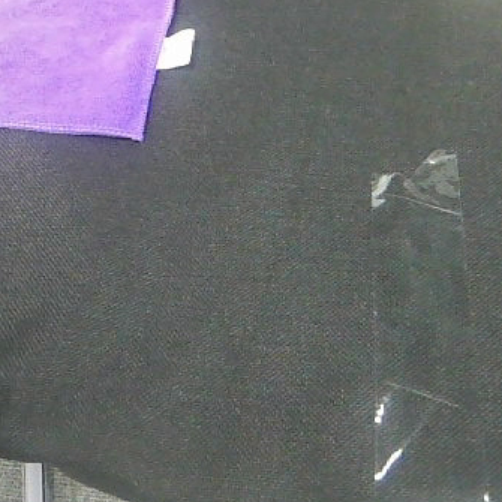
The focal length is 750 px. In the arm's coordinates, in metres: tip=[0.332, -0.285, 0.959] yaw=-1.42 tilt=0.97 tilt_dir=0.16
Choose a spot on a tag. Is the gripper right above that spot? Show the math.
Tag: pixel (179, 50)
Going straight down, the gripper lands: below the picture
Gap right in the picture ≈ -0.031 m
Gap up in the picture ≈ 0.259 m
Picture right, in the arm's axes = (cos(yaw), sin(yaw)) = (cos(-1.42), sin(-1.42)) = (0.150, -0.989)
Picture up, in the arm's axes = (-sin(yaw), cos(yaw)) = (0.989, 0.150)
Move = gap right × picture right + gap up × picture up = -0.031 × (0.150, -0.989) + 0.259 × (0.989, 0.150) = (0.252, 0.070) m
Goal = tip + move = (0.332, -0.285) + (0.252, 0.070) = (0.584, -0.215) m
Distance to move = √(0.252² + 0.070²) = 0.262 m
Lined up (within 0.02 m)? 0.262 ≥ 0.02, so no
